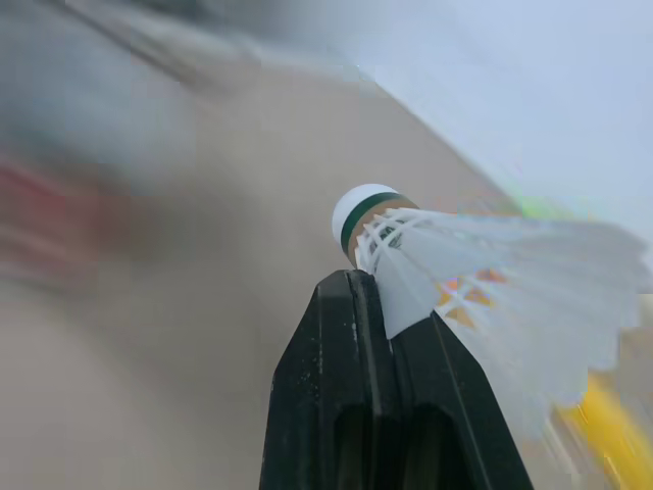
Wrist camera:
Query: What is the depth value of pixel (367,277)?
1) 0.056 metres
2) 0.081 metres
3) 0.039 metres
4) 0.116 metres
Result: 2
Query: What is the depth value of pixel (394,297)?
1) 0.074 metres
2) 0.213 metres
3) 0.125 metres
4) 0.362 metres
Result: 1
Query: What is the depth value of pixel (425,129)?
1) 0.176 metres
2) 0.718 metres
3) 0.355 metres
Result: 2
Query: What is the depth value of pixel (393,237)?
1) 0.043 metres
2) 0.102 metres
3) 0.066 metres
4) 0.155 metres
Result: 2
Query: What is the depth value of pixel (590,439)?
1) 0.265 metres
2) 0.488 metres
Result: 1
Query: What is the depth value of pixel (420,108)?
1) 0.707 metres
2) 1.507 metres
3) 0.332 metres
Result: 1
